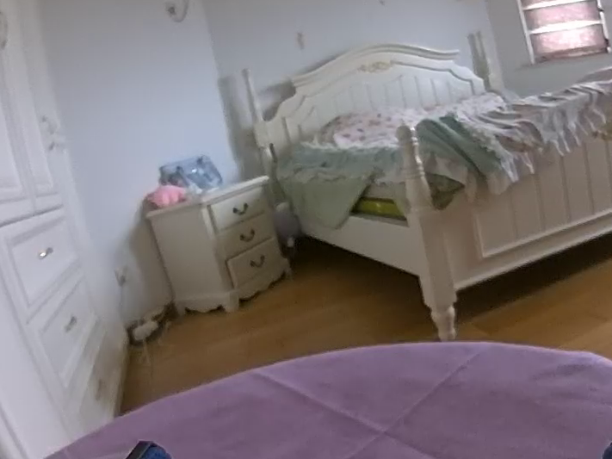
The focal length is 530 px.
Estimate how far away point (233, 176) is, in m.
3.34
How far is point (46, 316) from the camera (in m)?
1.22
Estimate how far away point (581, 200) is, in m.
1.91
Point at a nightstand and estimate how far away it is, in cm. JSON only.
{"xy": [216, 240], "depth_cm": 264.2}
